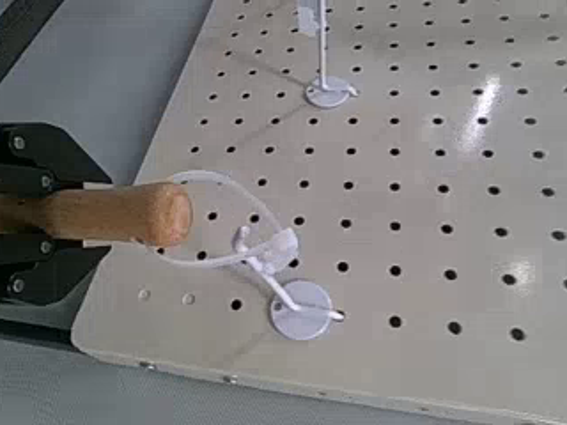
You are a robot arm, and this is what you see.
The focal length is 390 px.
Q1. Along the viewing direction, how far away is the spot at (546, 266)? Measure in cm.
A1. 20.8 centimeters.

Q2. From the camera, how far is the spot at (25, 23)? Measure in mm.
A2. 475 millimeters.

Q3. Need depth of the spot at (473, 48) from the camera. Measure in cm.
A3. 30.6 centimeters.

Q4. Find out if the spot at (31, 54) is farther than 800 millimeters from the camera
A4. No.

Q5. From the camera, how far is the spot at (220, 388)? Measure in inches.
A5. 8.6 inches.

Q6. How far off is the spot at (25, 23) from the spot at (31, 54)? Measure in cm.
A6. 5.4 centimeters.

